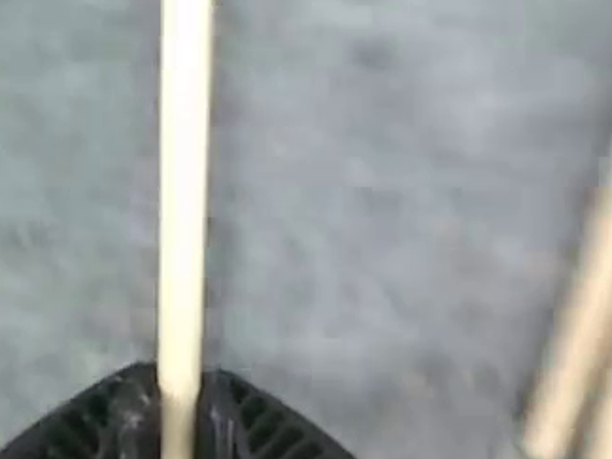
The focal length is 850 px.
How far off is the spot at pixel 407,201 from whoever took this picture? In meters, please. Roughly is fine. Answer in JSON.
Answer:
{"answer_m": 0.12}
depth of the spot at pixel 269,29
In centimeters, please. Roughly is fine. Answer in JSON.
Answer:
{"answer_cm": 11}
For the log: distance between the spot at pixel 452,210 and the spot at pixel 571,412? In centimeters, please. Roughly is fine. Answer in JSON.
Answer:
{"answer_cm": 4}
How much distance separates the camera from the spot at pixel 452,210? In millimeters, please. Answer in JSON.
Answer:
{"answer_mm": 119}
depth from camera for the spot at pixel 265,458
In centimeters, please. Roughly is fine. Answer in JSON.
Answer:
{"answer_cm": 11}
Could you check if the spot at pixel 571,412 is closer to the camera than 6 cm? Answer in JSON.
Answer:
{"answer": false}
